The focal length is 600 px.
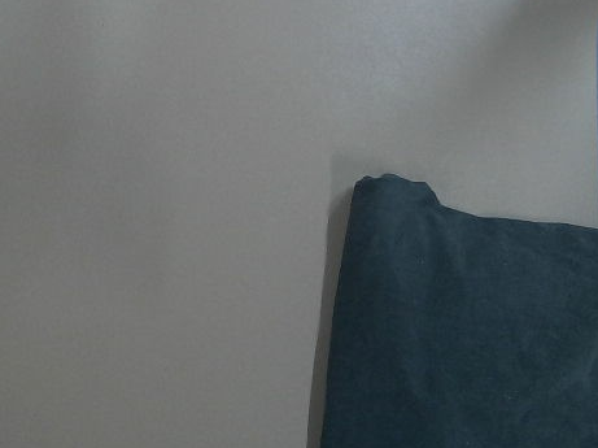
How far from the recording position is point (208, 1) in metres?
0.342

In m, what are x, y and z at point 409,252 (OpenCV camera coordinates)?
(0.061, 0.016, 0.330)

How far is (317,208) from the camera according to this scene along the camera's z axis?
0.331m

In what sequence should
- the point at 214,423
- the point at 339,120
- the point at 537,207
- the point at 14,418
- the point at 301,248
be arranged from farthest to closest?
1. the point at 537,207
2. the point at 339,120
3. the point at 301,248
4. the point at 214,423
5. the point at 14,418

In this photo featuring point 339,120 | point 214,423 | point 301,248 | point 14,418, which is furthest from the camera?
point 339,120

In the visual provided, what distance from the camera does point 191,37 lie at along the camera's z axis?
0.334 m

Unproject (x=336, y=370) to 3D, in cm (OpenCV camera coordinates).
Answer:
(1.9, 7.4, 30.4)

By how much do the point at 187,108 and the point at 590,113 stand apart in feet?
0.879

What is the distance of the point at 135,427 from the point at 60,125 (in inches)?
5.93

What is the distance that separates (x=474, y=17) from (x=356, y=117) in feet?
0.382

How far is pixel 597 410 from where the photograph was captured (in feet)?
1.119

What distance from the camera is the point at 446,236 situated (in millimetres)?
345

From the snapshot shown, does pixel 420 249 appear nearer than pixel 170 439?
No

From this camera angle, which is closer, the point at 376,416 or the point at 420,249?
the point at 376,416

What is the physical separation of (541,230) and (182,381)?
0.750 ft

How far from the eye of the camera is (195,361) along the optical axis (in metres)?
0.291

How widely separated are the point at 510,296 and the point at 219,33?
0.223 meters

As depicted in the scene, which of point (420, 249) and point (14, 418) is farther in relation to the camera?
point (420, 249)

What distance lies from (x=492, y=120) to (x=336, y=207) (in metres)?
0.124

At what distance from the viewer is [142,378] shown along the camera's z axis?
28.2cm

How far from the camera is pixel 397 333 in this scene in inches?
12.34

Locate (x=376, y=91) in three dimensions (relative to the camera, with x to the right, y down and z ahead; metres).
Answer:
(0.046, -0.079, 0.360)

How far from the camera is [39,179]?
292mm
